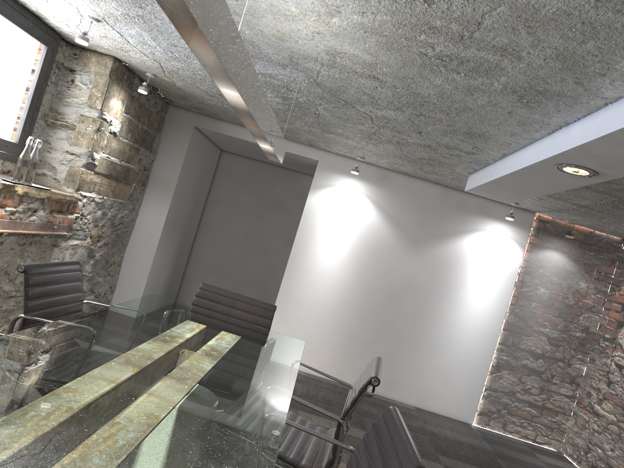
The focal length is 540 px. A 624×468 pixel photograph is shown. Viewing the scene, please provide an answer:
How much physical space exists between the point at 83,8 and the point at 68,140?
4.11 feet

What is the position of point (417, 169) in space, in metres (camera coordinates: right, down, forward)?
(0.95, -0.58, 4.86)

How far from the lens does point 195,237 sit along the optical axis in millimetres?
6748

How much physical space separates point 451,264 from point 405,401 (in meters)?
1.40

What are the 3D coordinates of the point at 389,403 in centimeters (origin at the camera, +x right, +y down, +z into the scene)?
(73, 160, 511)

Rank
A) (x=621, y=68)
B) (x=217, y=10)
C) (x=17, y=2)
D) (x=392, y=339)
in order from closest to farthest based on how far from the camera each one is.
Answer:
(x=217, y=10) → (x=621, y=68) → (x=17, y=2) → (x=392, y=339)

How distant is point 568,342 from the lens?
3.85 metres

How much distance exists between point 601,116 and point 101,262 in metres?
4.09

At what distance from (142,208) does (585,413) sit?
4.19 meters

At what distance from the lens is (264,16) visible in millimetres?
2390

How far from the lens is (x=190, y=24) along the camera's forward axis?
1139mm

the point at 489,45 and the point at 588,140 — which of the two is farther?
the point at 588,140

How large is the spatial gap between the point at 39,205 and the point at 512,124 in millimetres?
2961

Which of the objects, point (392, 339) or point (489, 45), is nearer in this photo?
point (489, 45)

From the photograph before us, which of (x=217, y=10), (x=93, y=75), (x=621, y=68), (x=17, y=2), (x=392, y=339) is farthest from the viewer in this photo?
(x=392, y=339)

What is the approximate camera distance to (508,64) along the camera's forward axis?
2123 millimetres

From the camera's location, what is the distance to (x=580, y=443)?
3.32 meters

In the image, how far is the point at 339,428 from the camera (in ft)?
6.76

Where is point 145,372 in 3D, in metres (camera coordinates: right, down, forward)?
(-0.53, 0.44, 1.72)

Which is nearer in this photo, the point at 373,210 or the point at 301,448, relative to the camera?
the point at 301,448

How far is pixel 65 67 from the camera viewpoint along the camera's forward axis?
4044 mm

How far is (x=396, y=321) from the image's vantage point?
5.29 m

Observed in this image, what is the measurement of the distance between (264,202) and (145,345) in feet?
15.7
